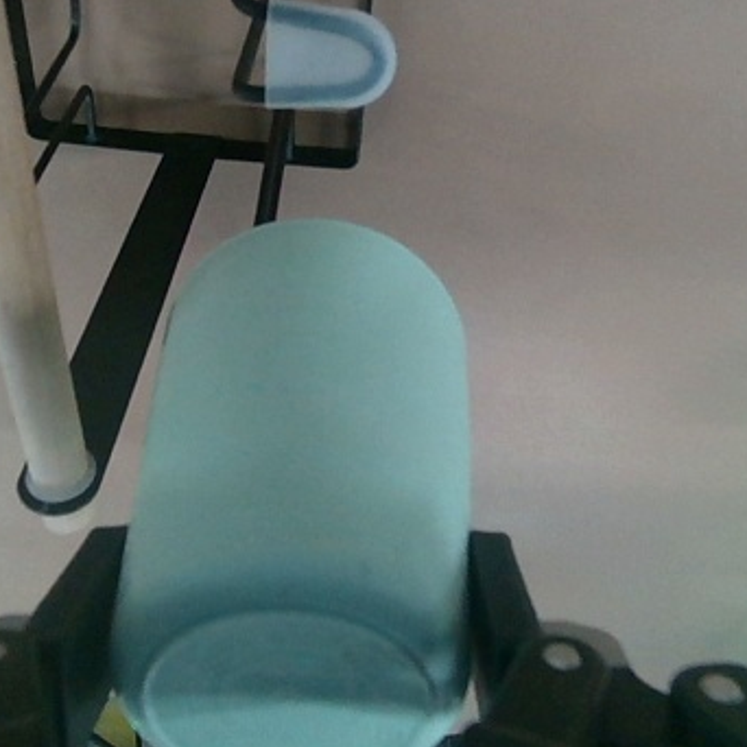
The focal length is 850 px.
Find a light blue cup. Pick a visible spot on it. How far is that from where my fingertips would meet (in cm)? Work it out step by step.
Where the fingertips would meet: at (305, 571), depth ≈ 16.4 cm
Light blue cup: at (291, 619), depth ≈ 11.9 cm
Forward = object depth − fingertip depth = 11.9 − 16.4 = -4.5 cm
Right of the fingertips ≈ 0.1 cm
Down from the fingertips ≈ -0.9 cm
Distance = √(forward² + right² + down²) = √((-4.5)² + 0.1² + (-0.9)²) = 4.6 cm
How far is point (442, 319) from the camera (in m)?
0.179
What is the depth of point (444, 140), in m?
0.336
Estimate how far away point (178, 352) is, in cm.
16.6
